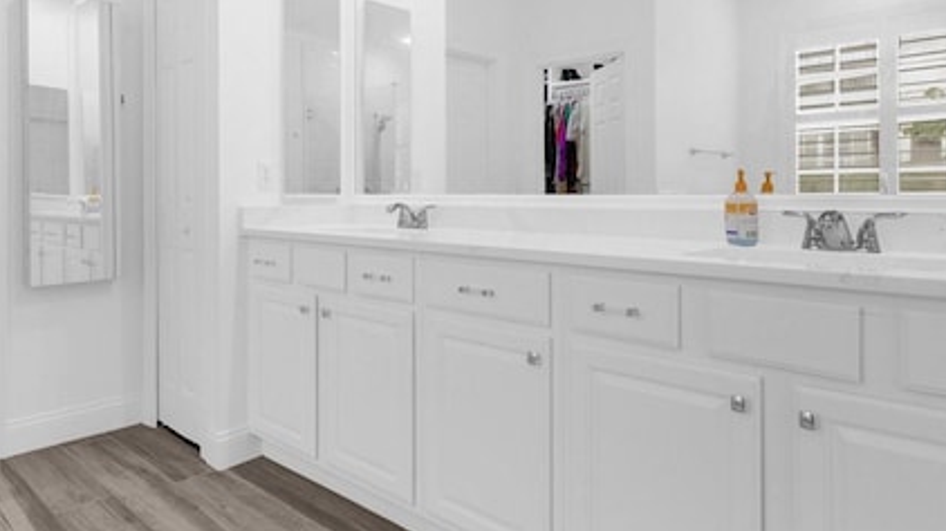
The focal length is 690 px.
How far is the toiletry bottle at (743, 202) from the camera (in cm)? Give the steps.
Edges: (740, 168), (740, 246)
Real size ≈ 20.3 cm
Size in pixels = 246 - 168 = 78 px
Depth = focal length · real size / size in pixels = 690 · 20.3 / 78 = 179.6 cm
